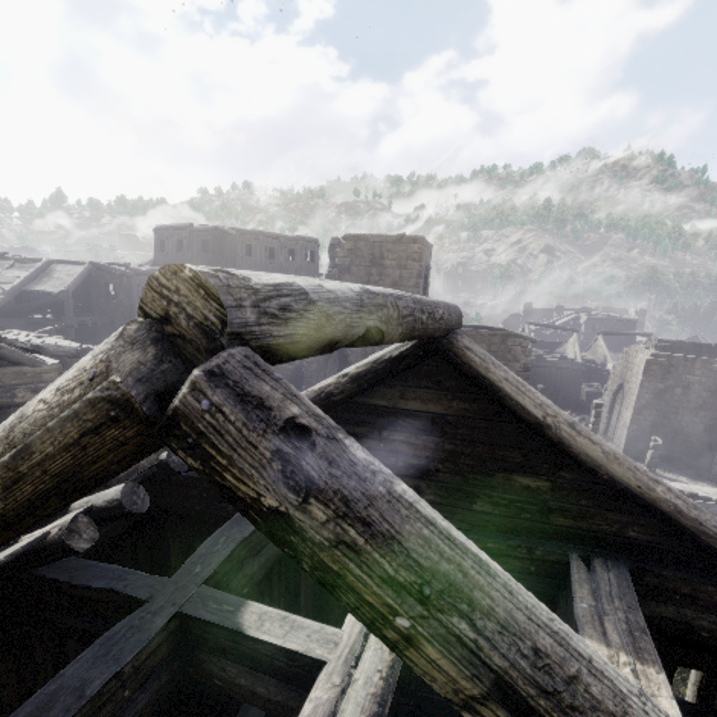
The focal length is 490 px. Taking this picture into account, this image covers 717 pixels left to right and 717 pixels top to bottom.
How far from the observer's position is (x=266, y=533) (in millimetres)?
1534

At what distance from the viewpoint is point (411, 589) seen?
1414 mm

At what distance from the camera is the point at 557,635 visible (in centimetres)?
147

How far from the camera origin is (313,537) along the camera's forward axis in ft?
4.81

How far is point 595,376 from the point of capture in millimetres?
50203

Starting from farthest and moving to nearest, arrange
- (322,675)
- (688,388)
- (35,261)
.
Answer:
1. (688,388)
2. (35,261)
3. (322,675)

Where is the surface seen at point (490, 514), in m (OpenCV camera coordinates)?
(1.67, 2.00, 6.15)

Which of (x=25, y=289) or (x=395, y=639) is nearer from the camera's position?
(x=395, y=639)

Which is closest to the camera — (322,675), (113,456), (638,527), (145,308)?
(113,456)

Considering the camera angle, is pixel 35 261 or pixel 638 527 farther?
pixel 35 261

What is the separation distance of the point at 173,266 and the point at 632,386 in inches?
1381

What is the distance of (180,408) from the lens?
1.54 meters

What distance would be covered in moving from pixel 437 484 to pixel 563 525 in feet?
5.17

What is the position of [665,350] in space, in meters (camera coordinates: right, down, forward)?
(24.00, -0.52, 39.07)

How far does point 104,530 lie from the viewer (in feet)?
22.1

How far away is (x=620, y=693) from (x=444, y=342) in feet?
15.6

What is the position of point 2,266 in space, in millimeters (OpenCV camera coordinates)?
(-19949, -5095, 27013)

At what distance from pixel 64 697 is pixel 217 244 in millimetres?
36339

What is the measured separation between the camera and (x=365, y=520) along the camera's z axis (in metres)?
1.45

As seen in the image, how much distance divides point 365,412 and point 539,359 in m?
44.3

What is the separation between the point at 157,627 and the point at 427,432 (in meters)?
3.71

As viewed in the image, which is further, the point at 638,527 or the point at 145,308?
the point at 638,527

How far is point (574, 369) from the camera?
46.9 metres
